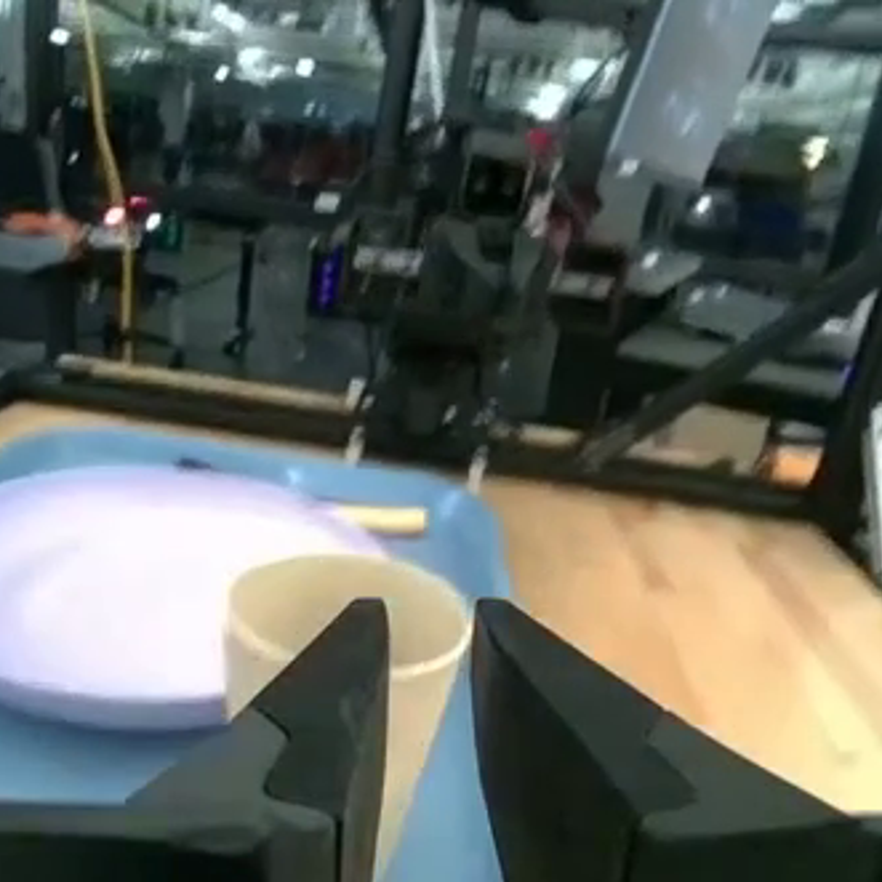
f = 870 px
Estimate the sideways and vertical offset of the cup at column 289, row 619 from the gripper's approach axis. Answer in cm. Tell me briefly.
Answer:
Go 3.2 cm to the left and 9.8 cm down.
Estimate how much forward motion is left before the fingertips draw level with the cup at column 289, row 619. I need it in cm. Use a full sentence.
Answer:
Projected onto the approach axis, the distance from the fingertips to the cup at column 289, row 619 comes to 18.6 cm.
